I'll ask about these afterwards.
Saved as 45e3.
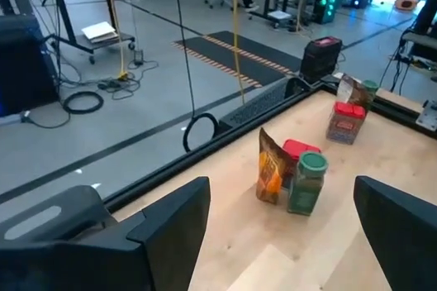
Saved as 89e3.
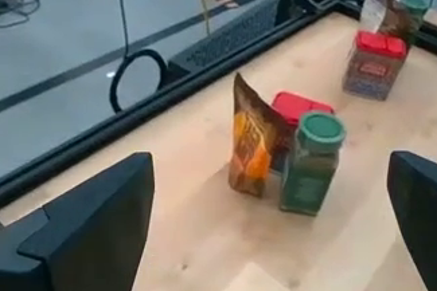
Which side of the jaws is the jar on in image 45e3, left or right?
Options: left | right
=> right
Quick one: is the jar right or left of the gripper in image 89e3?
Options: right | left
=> right
